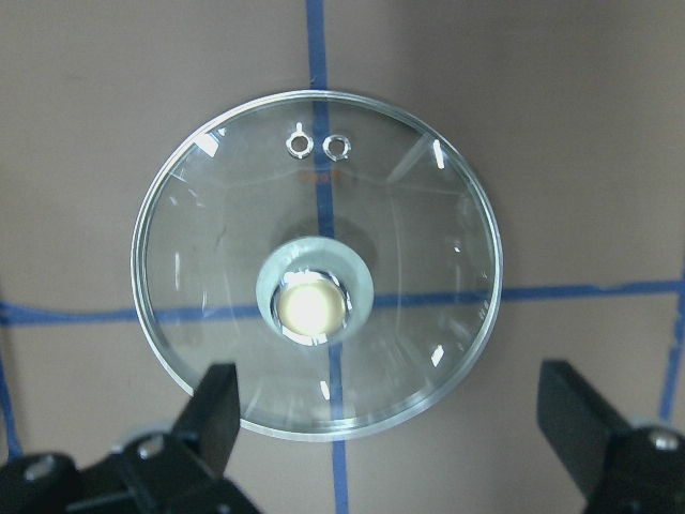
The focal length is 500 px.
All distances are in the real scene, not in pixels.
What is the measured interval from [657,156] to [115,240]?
0.325 meters

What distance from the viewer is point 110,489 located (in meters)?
0.094

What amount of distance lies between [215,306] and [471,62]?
0.207m

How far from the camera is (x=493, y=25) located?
27.3 centimetres

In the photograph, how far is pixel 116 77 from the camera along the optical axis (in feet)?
0.904

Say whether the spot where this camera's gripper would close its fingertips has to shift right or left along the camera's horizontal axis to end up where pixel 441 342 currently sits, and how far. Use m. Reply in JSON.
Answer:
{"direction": "right", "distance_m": 0.046}

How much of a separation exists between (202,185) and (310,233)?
0.225 ft

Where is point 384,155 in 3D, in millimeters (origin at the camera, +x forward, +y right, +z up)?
(290, 19, 58)

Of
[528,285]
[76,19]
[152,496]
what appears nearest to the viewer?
[152,496]

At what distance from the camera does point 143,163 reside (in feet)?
0.943

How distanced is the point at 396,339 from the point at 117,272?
17.7 centimetres

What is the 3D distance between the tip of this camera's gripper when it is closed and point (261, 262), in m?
0.162

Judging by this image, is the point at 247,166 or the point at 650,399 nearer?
the point at 247,166

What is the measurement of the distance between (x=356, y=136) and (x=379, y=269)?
0.080m

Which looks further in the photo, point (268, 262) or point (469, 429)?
point (469, 429)

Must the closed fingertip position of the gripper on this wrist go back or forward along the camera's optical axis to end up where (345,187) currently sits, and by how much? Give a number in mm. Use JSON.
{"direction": "forward", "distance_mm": 135}

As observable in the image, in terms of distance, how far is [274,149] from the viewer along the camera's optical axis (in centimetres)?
28.7

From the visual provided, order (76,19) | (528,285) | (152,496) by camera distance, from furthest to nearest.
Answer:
1. (528,285)
2. (76,19)
3. (152,496)

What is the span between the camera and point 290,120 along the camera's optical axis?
28.3 cm

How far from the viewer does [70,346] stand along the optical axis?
0.315 metres

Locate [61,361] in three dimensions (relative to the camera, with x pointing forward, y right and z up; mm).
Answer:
(318, -184, -68)

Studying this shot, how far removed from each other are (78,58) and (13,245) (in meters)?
0.118

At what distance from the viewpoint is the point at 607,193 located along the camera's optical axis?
0.299 metres

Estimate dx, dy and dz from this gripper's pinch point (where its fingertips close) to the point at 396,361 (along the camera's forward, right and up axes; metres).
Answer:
(0.163, 0.018, -0.030)

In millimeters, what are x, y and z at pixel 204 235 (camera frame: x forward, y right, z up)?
(298, -87, 12)

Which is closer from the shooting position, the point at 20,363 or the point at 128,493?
the point at 128,493

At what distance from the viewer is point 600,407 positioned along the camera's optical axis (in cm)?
11.6
